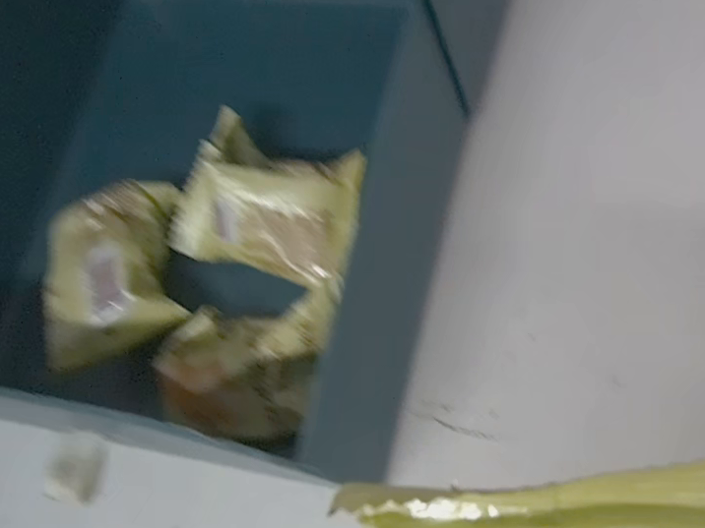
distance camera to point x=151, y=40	35 centimetres.
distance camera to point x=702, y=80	25 centimetres.
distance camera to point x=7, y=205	32 centimetres.
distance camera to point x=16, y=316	31 centimetres.
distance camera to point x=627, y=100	26 centimetres.
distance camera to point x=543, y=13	29 centimetres.
